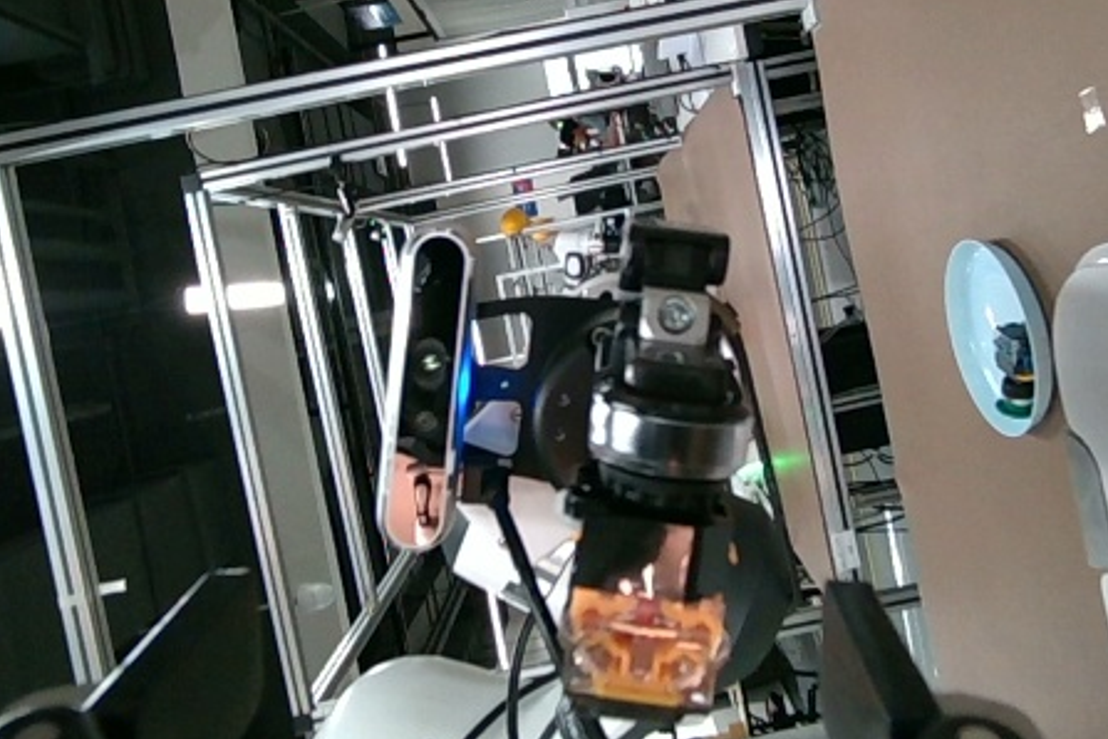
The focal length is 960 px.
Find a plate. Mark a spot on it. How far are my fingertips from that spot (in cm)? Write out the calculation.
Where the fingertips would meet: at (547, 601), depth ≈ 16.4 cm
Plate: at (992, 296), depth ≈ 85.9 cm
Forward = object depth − fingertip depth = 85.9 − 16.4 = 69.5 cm
Right of the fingertips ≈ 35.3 cm
Down from the fingertips ≈ -2.0 cm
Straight-line distance = √(forward² + right² + down²) = √(69.5² + 35.3² + (-2.0)²) = 78.0 cm
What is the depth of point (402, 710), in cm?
60.3
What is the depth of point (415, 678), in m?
0.628
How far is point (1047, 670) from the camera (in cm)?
94.8
